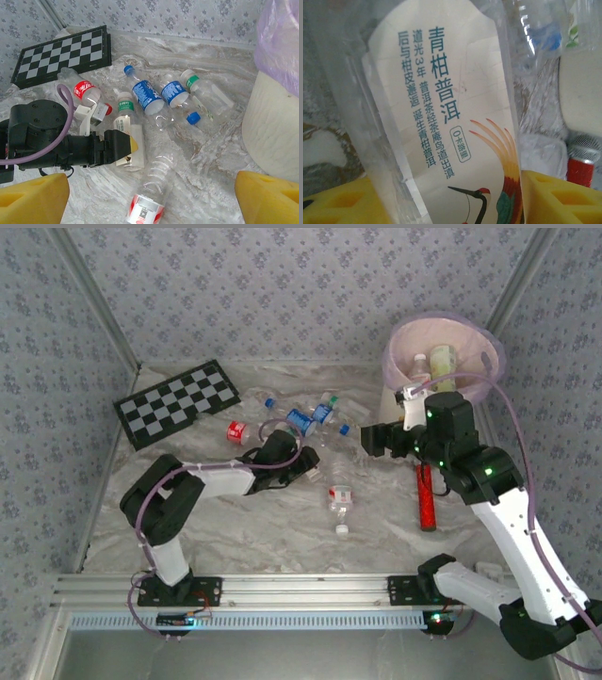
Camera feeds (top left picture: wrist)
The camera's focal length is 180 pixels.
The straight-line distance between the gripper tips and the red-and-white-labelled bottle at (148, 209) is 27.1 cm.
